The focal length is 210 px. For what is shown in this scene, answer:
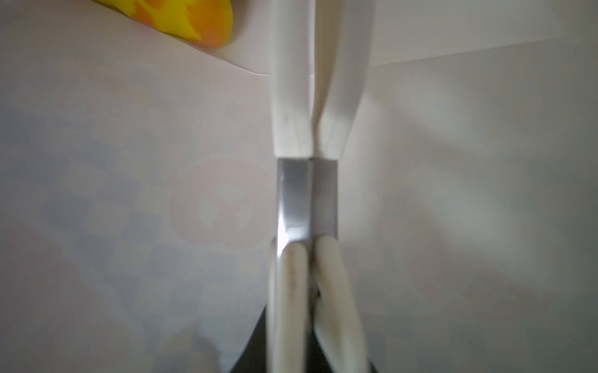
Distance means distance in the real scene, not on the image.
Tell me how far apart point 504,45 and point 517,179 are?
0.298 ft

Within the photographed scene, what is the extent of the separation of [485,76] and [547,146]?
0.061 meters

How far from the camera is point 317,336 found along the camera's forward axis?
0.068 m

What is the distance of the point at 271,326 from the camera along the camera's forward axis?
0.068 meters

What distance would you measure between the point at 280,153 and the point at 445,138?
15.2 cm

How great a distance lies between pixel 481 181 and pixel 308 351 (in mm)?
165

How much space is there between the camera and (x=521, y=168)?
0.485ft

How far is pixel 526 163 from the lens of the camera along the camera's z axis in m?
0.147

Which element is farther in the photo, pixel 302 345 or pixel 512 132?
pixel 512 132

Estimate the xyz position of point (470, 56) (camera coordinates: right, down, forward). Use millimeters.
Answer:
(126, -86, 157)

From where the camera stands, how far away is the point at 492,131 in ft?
0.501

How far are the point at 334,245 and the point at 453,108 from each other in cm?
15.3

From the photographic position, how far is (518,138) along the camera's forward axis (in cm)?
14.9

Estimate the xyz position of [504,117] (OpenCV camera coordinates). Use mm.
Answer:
(145, -42, 151)

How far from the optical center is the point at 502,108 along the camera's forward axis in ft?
0.496

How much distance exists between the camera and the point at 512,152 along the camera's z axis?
0.149 m

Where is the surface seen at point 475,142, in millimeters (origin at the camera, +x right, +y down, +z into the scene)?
(128, -26, 156)

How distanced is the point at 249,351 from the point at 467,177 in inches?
6.90

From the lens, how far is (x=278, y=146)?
0.214ft
